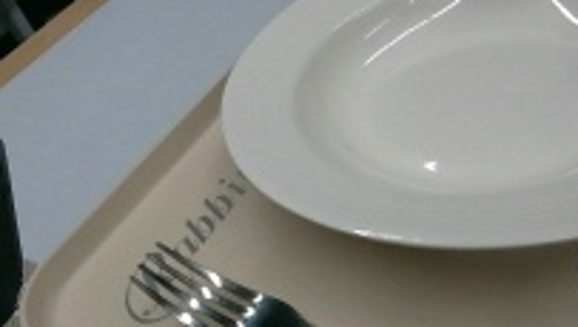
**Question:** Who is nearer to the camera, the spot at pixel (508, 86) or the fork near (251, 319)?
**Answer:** Pretty sure it's the fork near (251, 319).

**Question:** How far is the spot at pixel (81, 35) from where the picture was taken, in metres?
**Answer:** Looks like 0.479 metres.

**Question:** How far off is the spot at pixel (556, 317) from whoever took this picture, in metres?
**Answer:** It's roughly 0.186 metres from the lens.

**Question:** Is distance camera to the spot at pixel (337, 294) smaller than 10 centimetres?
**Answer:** Nope

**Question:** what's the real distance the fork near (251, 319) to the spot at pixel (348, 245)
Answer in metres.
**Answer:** Straight line: 0.046 metres.

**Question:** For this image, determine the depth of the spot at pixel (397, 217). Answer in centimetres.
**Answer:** It's roughly 19.2 centimetres from the lens.

